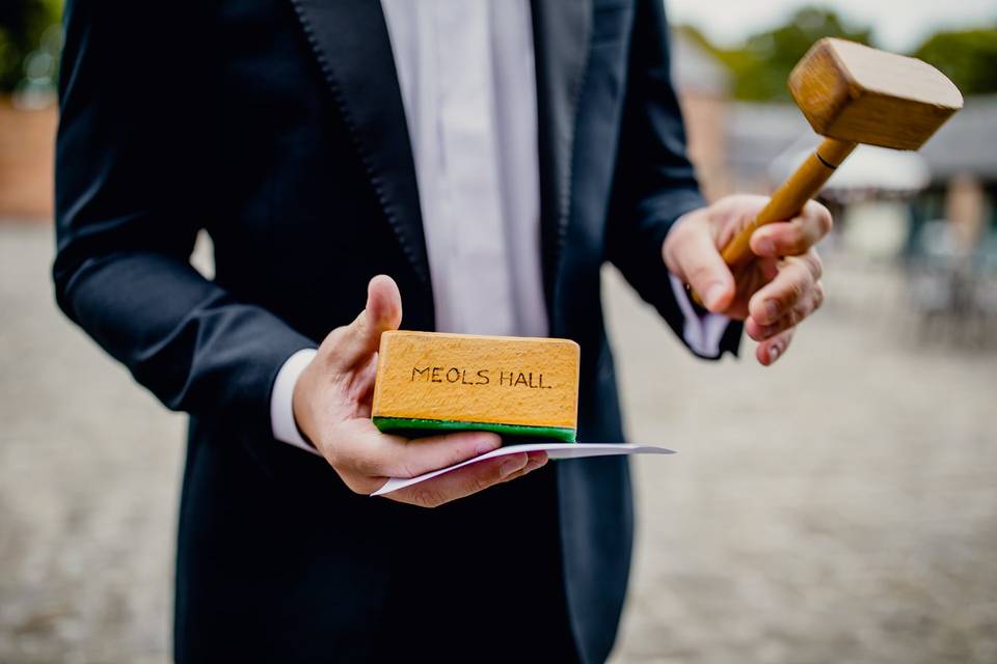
the wooden mallet distance from viewpoint (metres): 0.770
which nearer the surface at (612, 61) vs the white paper sheet: white paper sheet
distance from camera to the surface at (492, 22) (metres): 1.093
which nearer the surface at (717, 337) vs the surface at (170, 375): surface at (170, 375)
